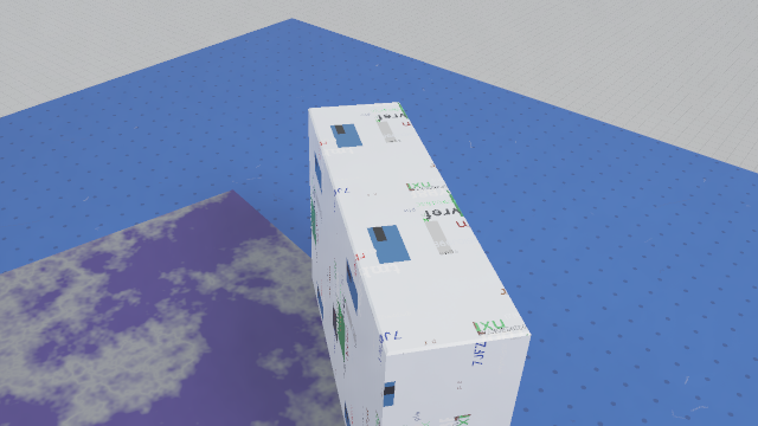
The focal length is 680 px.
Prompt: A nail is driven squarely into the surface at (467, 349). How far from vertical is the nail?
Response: 89 degrees

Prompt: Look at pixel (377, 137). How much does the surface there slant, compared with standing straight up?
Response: 90 degrees

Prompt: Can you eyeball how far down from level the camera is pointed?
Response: 35 degrees

